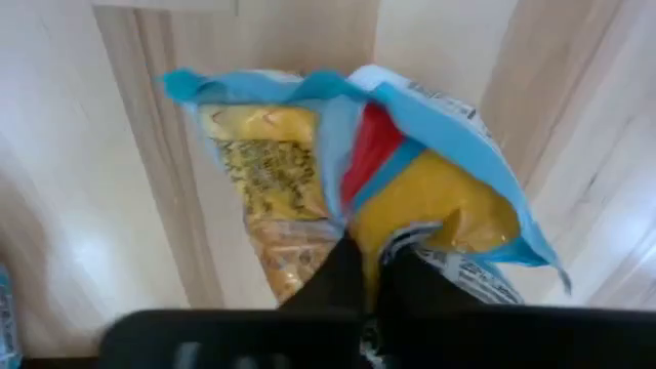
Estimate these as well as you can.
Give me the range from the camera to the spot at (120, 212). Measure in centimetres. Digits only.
14.9
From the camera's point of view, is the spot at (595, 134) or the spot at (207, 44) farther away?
spot at (595, 134)
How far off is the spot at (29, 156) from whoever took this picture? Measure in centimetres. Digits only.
12.8
